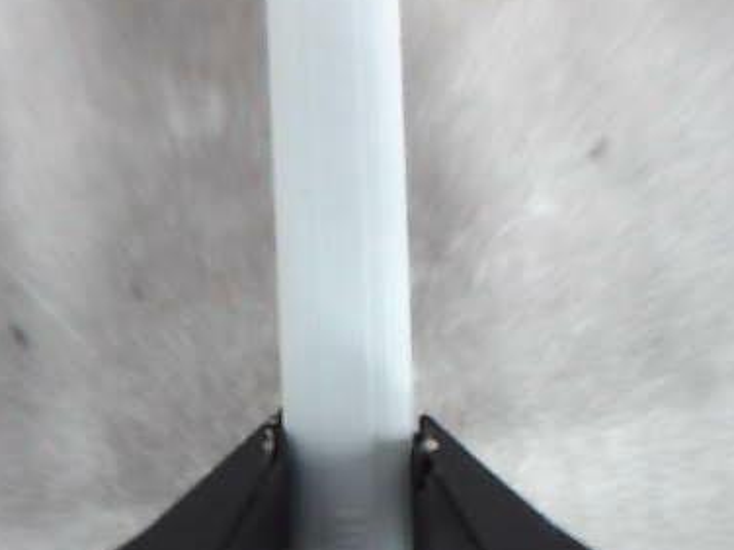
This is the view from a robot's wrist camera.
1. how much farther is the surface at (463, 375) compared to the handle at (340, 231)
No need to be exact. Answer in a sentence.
That's about 9 centimetres.
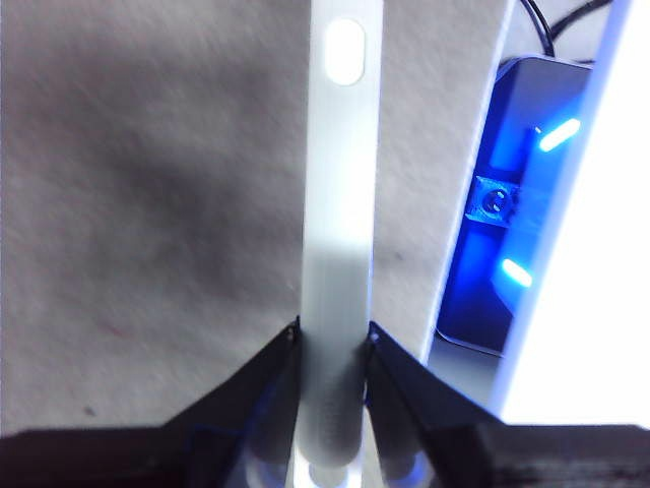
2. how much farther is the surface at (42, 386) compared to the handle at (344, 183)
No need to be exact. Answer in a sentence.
That's about 12 centimetres.
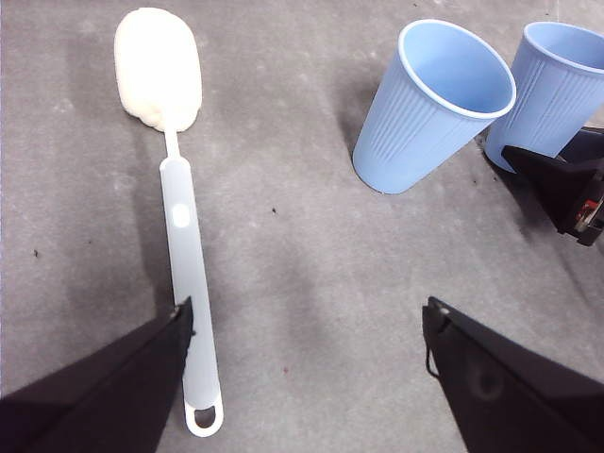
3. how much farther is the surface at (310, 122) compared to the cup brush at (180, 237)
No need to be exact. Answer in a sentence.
That's about 11 centimetres.
